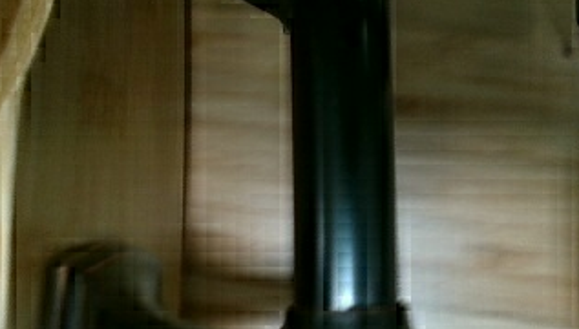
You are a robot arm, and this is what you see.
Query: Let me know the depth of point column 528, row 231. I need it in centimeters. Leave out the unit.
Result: 17.5
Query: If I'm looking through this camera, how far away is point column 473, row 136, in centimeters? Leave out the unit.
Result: 17.9
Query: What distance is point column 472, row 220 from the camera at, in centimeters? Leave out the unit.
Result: 17.7
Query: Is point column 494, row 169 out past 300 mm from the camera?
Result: No.
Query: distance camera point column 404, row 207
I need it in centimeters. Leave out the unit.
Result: 18.0
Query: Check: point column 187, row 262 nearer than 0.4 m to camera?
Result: Yes.
